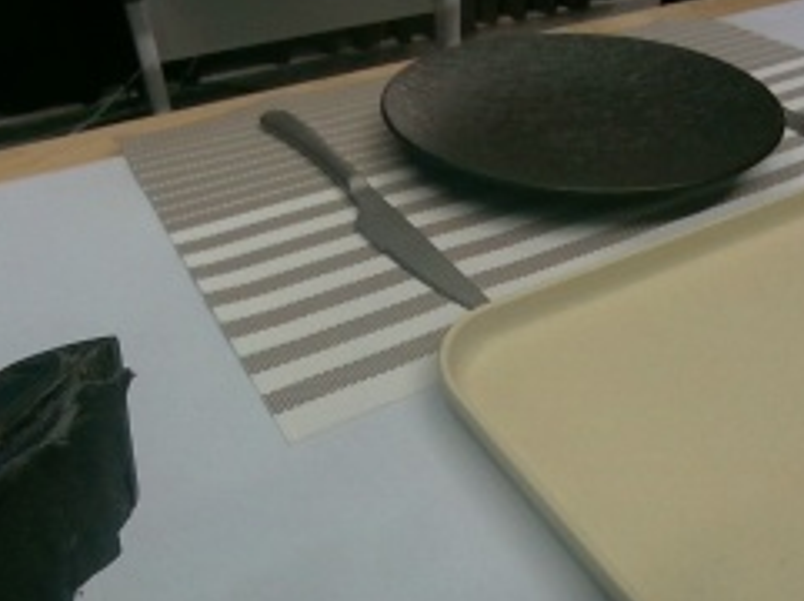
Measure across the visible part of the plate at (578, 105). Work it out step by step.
True size ≈ 20.4 cm
Opposite edges: (381, 107), (784, 124)
Size in pixels = √((784 − 381)² + (124 − 107)²) = 403 px
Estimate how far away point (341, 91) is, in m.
0.465
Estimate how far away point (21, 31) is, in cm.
182.7
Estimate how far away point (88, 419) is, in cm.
7.7
